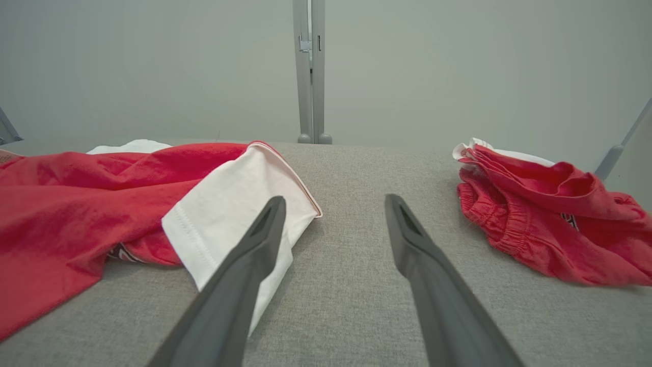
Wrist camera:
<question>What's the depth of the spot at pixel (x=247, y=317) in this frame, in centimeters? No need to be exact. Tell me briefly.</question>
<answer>From where the picture was taken, the spot at pixel (x=247, y=317) is about 7cm away.</answer>
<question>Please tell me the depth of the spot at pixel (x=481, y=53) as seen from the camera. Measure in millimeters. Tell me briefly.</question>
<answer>The estimated depth of the spot at pixel (x=481, y=53) from the camera is 527mm.</answer>
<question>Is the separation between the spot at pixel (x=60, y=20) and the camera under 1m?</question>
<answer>yep</answer>
